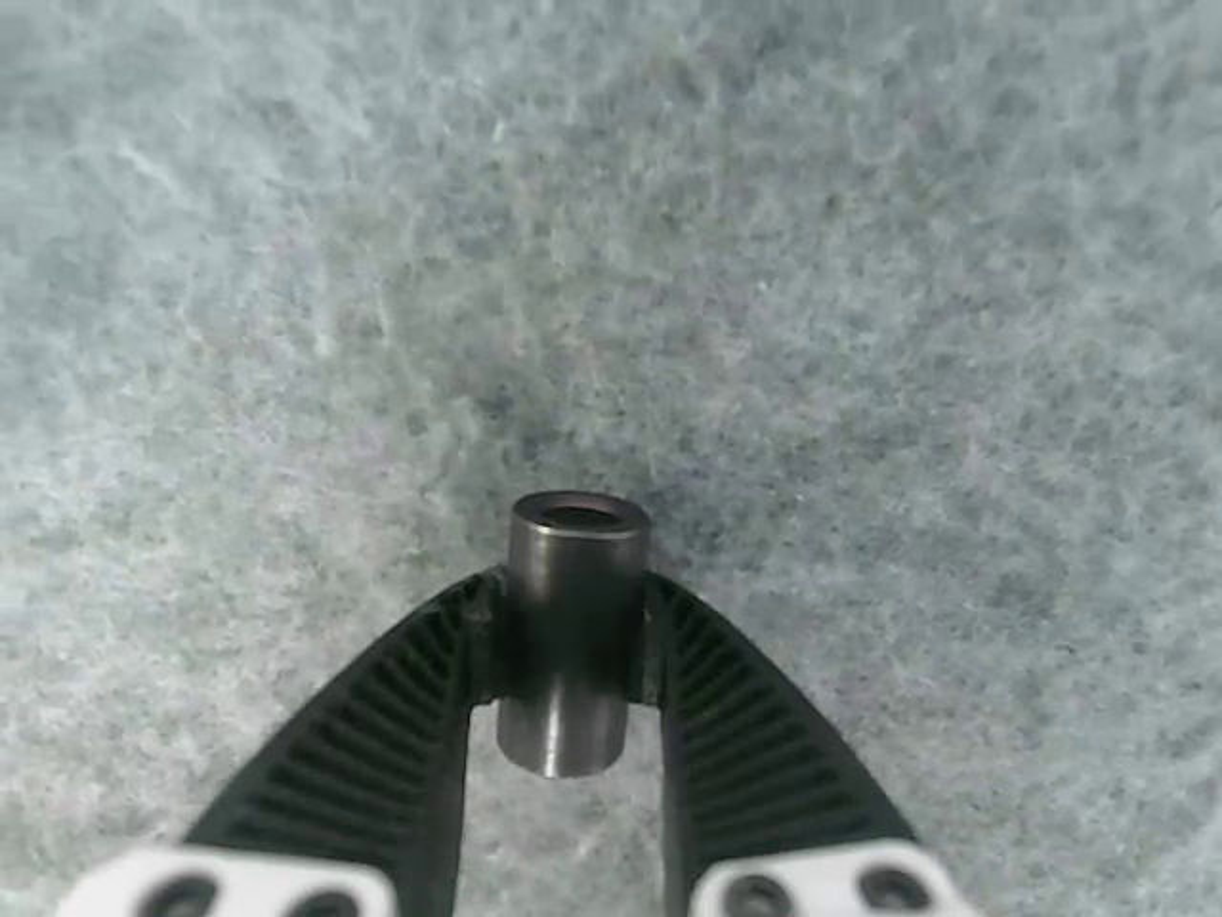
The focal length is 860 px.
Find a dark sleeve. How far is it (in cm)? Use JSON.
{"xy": [573, 572], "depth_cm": 10.7}
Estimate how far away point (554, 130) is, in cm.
11.2
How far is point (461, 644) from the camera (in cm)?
10.8
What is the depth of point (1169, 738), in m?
0.13
